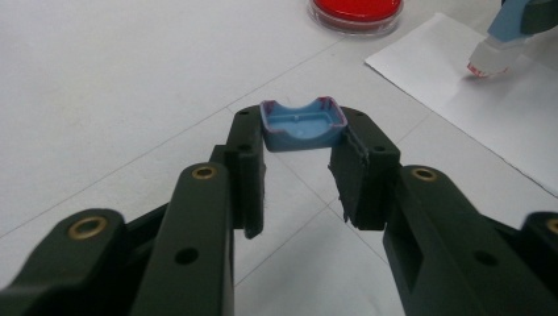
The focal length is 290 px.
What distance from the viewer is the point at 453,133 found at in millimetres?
180

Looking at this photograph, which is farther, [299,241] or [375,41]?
[375,41]

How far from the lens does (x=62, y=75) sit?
201 mm

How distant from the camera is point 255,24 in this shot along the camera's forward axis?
24.1 centimetres

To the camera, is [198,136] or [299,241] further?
[198,136]

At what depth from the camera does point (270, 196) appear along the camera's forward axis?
0.154 m

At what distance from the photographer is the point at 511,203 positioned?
0.506ft

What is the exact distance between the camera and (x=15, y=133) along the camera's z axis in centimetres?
17.2

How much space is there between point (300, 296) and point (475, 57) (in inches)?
7.42

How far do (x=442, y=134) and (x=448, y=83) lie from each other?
50mm

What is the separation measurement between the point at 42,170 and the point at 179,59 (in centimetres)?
11.3

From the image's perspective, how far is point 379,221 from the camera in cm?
9.0

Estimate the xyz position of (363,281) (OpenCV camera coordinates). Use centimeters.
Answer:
(3.9, 5.7, 13.1)

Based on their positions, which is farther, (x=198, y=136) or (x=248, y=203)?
(x=198, y=136)

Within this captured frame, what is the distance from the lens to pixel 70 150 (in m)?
0.167

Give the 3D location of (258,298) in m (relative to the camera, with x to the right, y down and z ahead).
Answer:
(-0.009, 0.062, 0.127)

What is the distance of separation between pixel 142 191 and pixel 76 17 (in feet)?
0.621
